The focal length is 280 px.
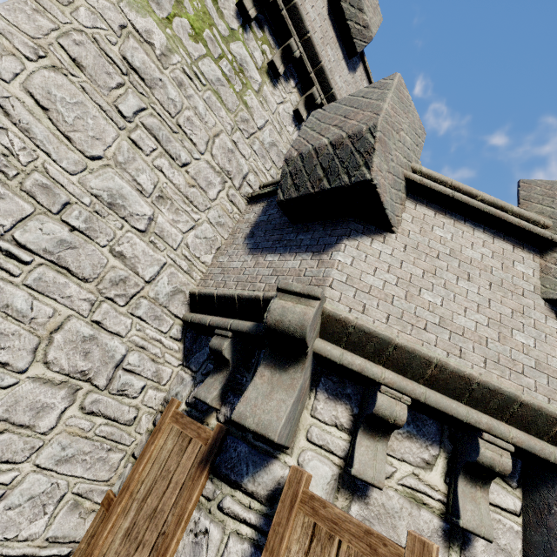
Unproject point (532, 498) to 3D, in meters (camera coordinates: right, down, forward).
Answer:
(2.58, 2.23, 2.83)

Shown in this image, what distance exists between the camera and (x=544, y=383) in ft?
9.46

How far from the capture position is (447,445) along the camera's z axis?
296cm

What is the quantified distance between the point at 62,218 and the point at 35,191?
0.34 m

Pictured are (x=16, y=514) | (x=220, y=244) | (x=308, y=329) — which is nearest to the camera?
(x=308, y=329)

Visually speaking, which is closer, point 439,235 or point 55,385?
point 55,385

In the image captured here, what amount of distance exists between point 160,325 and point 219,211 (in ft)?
6.78

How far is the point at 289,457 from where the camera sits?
8.88ft

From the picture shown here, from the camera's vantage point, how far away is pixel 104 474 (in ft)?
11.2

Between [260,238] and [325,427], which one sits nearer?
[325,427]

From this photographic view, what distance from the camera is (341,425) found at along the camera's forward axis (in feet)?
9.44

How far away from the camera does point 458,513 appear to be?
2.57 meters

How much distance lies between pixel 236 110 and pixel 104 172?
2.70 m

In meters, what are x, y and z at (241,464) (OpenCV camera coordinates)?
(-0.37, 1.84, 2.76)

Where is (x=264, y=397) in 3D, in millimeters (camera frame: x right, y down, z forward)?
(-135, 1116, 2617)

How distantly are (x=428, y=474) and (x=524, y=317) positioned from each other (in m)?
2.05

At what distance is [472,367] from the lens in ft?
9.30

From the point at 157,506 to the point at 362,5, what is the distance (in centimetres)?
1045

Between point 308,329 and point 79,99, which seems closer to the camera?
point 308,329

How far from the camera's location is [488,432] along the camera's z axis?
272cm

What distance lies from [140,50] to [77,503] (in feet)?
18.7

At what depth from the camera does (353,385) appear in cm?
306

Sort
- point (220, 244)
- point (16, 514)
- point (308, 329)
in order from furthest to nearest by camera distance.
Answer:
1. point (220, 244)
2. point (16, 514)
3. point (308, 329)
